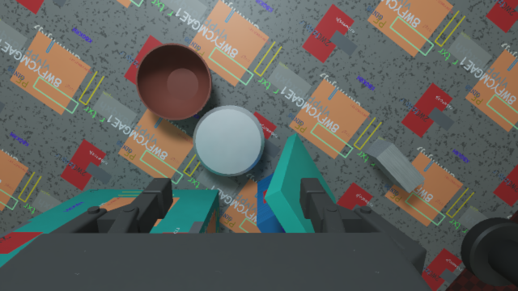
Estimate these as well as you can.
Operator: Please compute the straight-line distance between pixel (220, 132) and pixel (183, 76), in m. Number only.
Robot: 0.090
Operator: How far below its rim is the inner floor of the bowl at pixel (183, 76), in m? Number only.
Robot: 0.039
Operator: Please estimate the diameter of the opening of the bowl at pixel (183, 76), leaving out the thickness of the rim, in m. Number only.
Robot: 0.081
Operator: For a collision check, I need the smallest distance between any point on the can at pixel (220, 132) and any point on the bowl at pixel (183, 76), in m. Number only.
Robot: 0.006
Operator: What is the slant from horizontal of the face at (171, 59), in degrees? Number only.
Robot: 49
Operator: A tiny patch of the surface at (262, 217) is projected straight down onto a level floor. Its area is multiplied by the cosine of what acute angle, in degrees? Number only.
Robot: 89
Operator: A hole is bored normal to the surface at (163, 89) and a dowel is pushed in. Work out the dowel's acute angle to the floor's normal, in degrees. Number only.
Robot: 40
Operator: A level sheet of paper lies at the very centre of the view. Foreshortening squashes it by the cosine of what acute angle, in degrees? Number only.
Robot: 9
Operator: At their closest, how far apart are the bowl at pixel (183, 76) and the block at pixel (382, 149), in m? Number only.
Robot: 0.206
